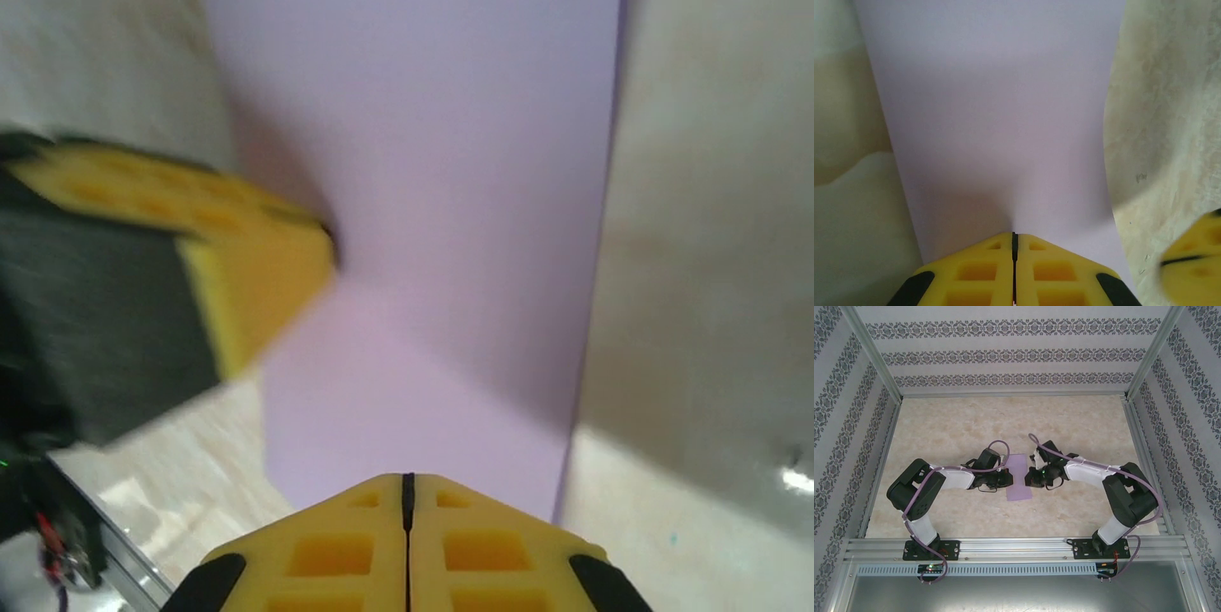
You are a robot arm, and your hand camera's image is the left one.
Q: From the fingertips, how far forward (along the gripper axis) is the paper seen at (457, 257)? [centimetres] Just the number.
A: 3.6
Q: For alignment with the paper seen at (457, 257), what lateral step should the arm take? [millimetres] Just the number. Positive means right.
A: 11
